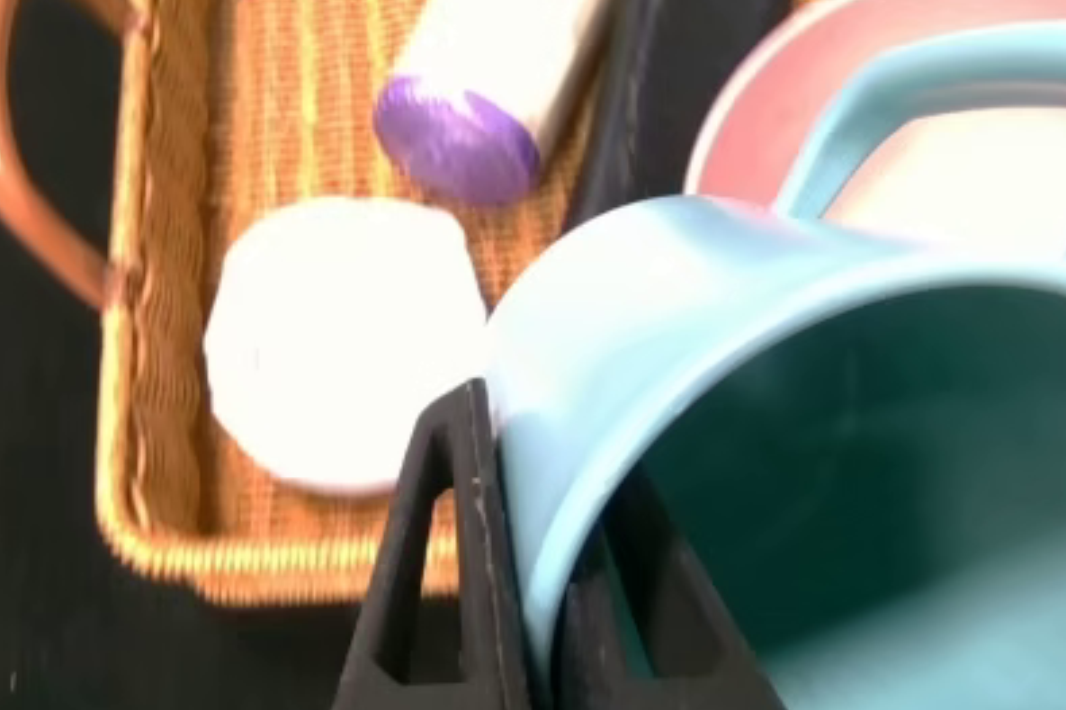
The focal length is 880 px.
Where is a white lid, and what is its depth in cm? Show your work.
Location: (341, 338)
Edges: (319, 492), (365, 199)
Apparent size = sqrt((365 - 319)^2 + (492 - 199)^2) = 297 px
Physical size: about 10.7 cm
Distance = focal length * physical size / apparent size = 880 * 10.7 / 297 = 31.7 cm
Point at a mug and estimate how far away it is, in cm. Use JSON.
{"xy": [886, 525], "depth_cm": 14.0}
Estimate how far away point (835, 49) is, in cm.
28.6
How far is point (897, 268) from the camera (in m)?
0.077
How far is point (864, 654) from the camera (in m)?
0.135
